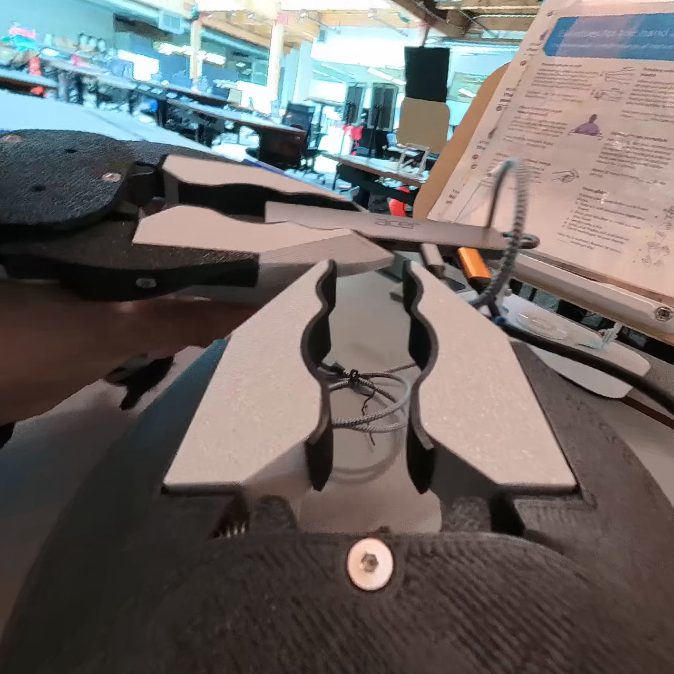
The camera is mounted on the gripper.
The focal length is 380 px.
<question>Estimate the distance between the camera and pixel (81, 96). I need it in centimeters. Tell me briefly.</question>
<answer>Pixel (81, 96) is at a depth of 473.6 centimetres.</answer>
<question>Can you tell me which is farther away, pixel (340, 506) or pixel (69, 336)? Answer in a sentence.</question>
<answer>Of pixel (340, 506) and pixel (69, 336), the more distant from the viewpoint is pixel (340, 506).</answer>
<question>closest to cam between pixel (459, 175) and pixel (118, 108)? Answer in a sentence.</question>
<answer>Of pixel (459, 175) and pixel (118, 108), the lower depth value goes to pixel (459, 175).</answer>
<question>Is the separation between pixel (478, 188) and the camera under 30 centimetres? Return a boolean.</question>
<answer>False</answer>
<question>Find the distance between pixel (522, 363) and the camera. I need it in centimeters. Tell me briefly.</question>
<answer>The range from the camera to pixel (522, 363) is 8.5 centimetres.</answer>
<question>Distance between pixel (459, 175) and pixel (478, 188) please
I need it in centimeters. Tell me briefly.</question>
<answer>Pixel (459, 175) and pixel (478, 188) sit about 3.2 centimetres from each other.</answer>
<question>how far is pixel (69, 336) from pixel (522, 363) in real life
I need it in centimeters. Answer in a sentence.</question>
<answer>A straight line from pixel (522, 363) to pixel (69, 336) would be 15.4 centimetres long.</answer>
